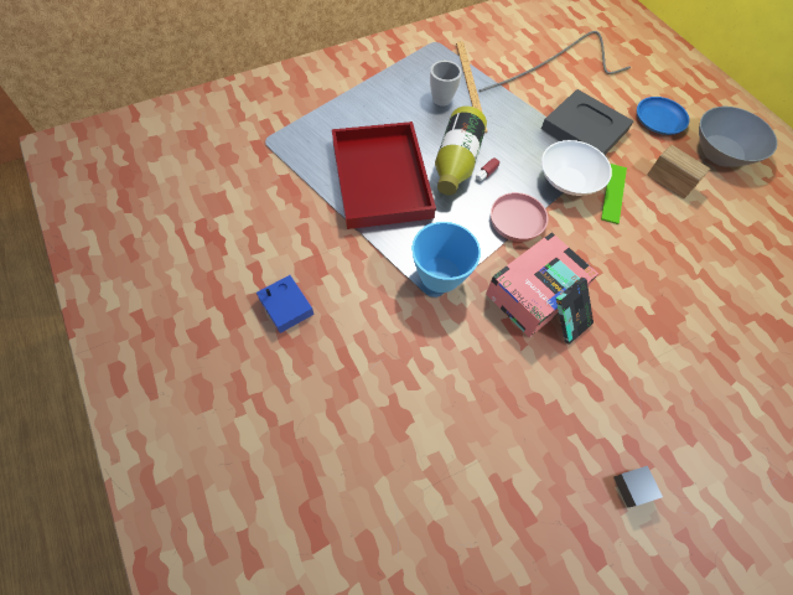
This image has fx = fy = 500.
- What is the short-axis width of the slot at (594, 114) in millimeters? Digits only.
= 28
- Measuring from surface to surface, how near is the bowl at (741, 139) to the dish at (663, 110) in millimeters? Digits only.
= 21
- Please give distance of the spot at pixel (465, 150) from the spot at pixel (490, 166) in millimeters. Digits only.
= 65
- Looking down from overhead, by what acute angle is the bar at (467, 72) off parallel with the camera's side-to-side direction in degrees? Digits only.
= 84
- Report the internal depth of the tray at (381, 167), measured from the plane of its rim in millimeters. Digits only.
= 19
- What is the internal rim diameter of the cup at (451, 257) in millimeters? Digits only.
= 84
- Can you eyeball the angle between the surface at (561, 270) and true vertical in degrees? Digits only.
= 90
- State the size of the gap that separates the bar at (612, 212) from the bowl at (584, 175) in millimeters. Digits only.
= 22
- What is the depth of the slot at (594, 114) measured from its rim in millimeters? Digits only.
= 5
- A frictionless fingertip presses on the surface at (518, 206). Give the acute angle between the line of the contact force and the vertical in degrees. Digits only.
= 1
